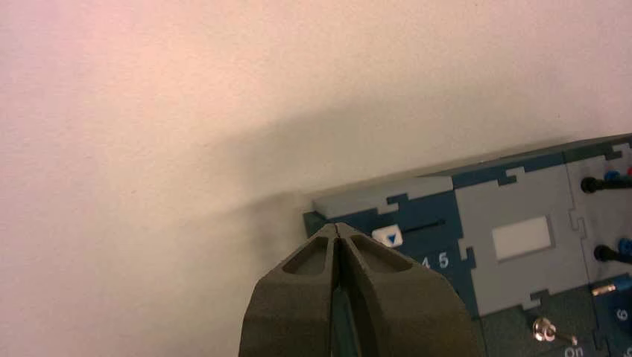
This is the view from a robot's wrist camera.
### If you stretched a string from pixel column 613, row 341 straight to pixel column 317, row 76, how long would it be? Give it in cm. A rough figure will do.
34 cm.

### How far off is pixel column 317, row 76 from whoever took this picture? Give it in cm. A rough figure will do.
32 cm.

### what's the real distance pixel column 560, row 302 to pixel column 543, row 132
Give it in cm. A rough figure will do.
19 cm.

